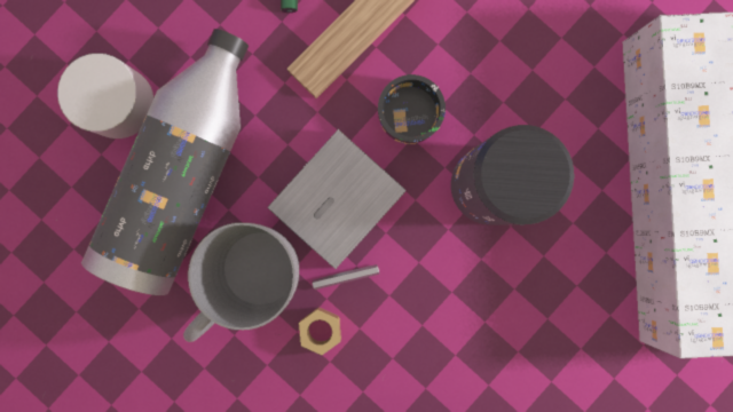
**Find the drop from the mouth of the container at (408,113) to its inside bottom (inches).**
0.9

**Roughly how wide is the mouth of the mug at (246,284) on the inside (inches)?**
2.9

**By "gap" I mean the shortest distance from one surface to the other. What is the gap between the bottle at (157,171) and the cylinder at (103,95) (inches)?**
0.5

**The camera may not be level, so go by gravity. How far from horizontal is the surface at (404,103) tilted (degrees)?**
0

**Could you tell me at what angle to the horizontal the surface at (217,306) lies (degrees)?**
86

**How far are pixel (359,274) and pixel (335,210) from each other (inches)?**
2.3

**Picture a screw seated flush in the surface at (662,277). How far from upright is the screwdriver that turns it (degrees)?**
90

